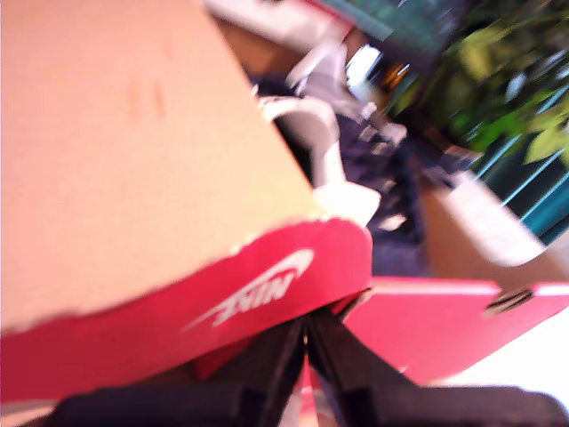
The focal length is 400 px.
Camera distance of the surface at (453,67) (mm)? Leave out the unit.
575
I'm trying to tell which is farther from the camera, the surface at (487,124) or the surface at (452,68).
surface at (487,124)
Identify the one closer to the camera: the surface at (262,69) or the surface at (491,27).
surface at (262,69)
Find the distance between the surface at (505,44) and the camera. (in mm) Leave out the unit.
560
